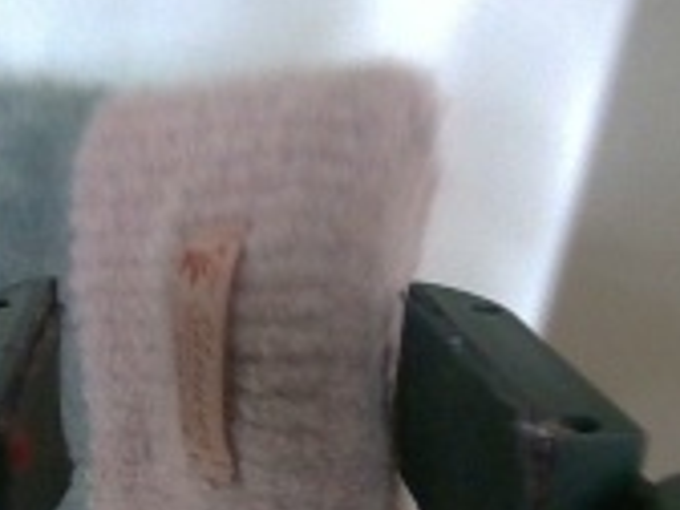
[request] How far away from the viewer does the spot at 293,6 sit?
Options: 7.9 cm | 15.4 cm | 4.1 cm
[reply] 15.4 cm
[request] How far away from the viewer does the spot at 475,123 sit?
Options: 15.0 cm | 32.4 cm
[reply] 15.0 cm
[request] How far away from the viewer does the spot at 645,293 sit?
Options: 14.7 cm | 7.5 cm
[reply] 14.7 cm
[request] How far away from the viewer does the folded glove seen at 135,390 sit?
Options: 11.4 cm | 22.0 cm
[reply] 11.4 cm
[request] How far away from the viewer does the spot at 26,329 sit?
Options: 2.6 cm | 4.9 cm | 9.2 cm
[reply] 9.2 cm
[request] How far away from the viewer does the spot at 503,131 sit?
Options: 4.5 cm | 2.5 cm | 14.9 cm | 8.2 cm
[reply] 14.9 cm
